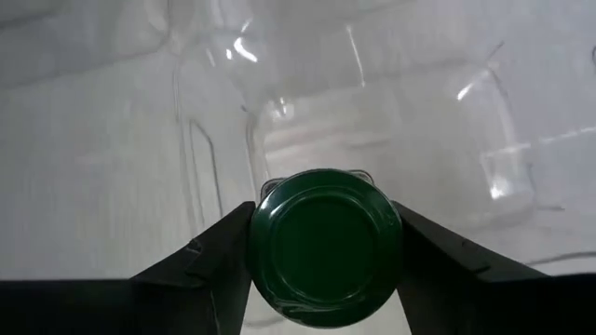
So which is further, the surface at (348, 242) or the surface at (415, 136)? -> surface at (415, 136)
Give the depth of the surface at (446, 217) relative to the camera. Report lengths in centimetres. Leave out the unit. -> 24.2
Which is farther from the spot the photo was taken from, the surface at (121, 104) or the surface at (541, 196)? -> surface at (121, 104)
If you measured straight from the surface at (446, 217) to the surface at (415, 136) with a ruler, what would you get? Report lengths in centimetres. Leave out the unit. -> 7.0
What depth does the camera see the surface at (289, 223) at? Report lengths in centimetres. Leave out the unit. -> 8.3
Can you estimate how far the surface at (121, 104) is from the surface at (541, 196)? Report lengths in centimetres. Leave out the unit. -> 37.9
Calculate the distance from the surface at (289, 223) to the surface at (354, 46). Report lengths in centimetres. Leave out the unit. -> 23.3
Camera distance of the surface at (354, 46)? Report lengths in centimetres. Leave out the unit. -> 27.3
